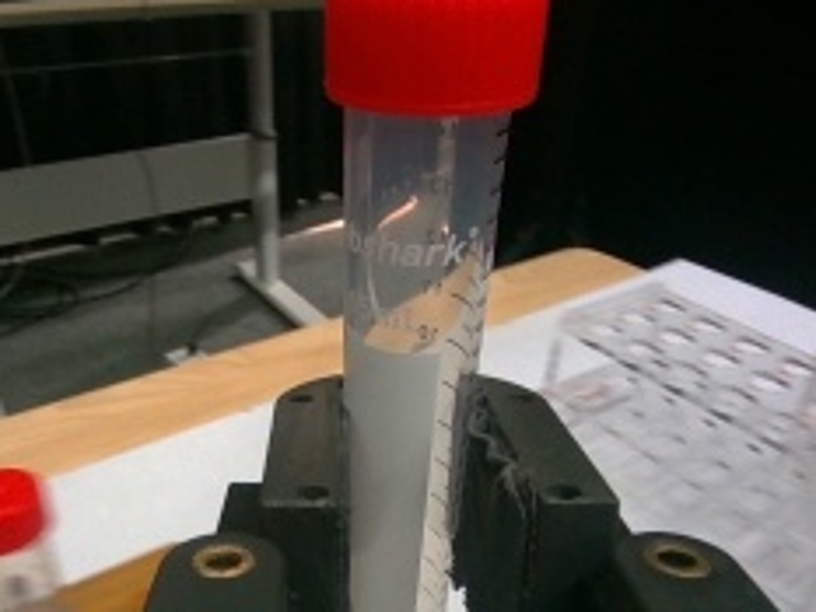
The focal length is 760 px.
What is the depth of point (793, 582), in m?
0.319
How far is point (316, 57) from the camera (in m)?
2.199
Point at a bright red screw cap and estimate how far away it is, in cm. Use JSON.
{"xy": [432, 57], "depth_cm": 6.4}
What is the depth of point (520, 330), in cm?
51.6
